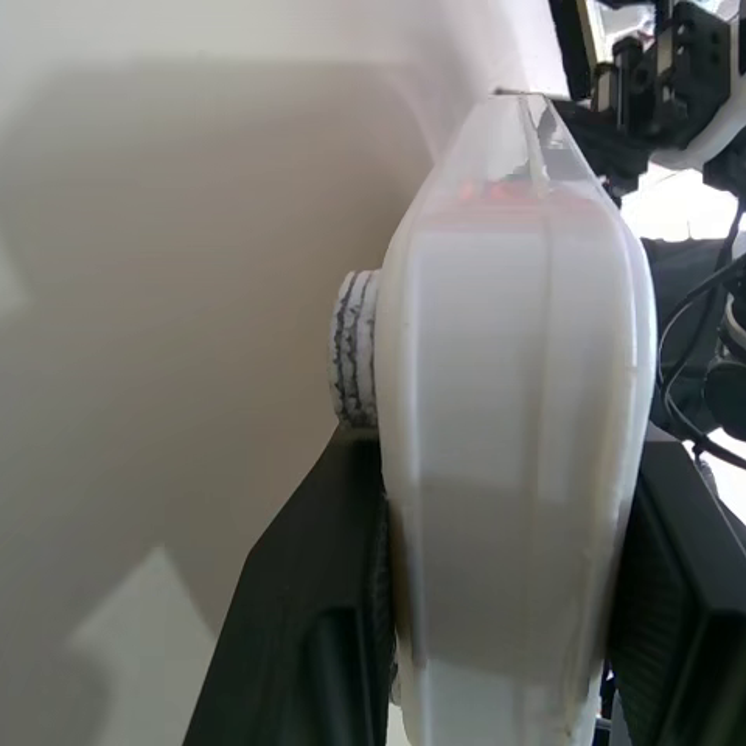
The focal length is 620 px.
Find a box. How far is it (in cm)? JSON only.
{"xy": [516, 389], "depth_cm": 5.7}
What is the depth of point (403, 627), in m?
0.071
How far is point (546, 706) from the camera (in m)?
0.075
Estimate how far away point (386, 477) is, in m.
0.065
